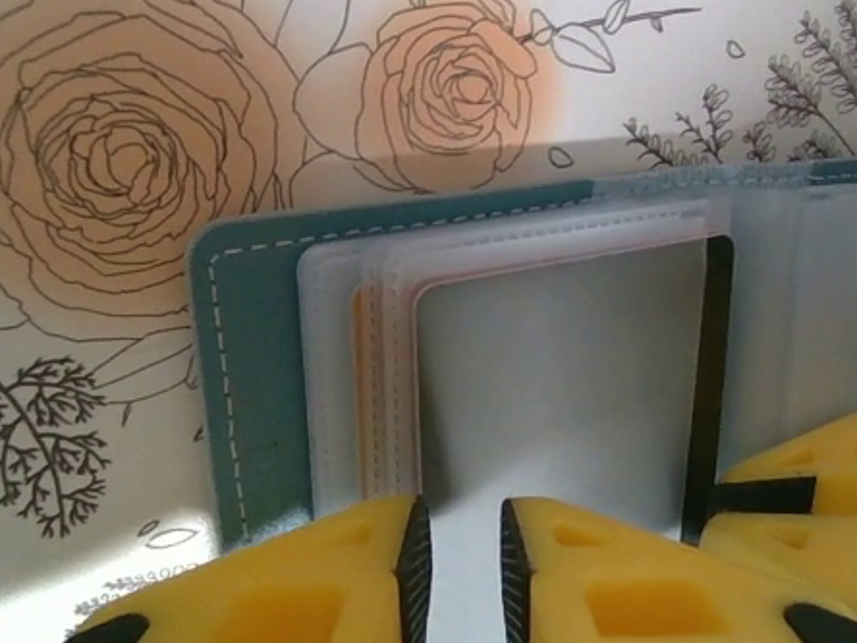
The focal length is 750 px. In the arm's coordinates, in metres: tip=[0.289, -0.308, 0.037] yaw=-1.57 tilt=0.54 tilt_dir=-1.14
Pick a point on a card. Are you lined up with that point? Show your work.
Card: at (562, 369)
Spot straight below the gripper: (429, 490)
Error right in the image ≈ 0.021 m
Error up in the image ≈ 0.013 m
Image right, in the arm's axes = (cos(yaw), sin(yaw)) = (cos(-1.57), sin(-1.57)) = (0.001, -1.000)
Image up, in the arm's axes = (-sin(yaw), cos(yaw)) = (1.000, 0.001)
Move = error right * image right + error up * image up = 0.021 * (0.001, -1.000) + 0.013 * (1.000, 0.001) = (0.013, -0.021) m
New position = tip + move = (0.289, -0.308) + (0.013, -0.021) = (0.302, -0.329) m
Distance to move = sqrt(0.013^2 + (-0.021)^2) = 0.025 m
Lined up (within 0.02 m)? 0.025 >= 0.02, so no
